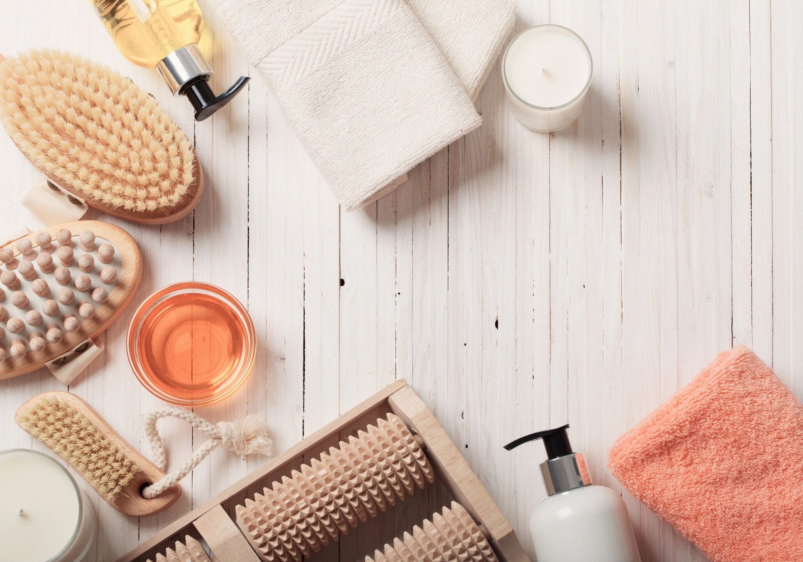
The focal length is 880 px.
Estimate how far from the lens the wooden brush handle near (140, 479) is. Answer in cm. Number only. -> 55.3
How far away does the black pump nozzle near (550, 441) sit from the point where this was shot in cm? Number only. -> 51.7
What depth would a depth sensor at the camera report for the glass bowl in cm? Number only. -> 55.3
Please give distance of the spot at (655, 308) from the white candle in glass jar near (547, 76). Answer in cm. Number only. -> 16.4
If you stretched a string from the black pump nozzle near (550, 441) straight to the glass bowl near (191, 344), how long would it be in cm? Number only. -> 22.9
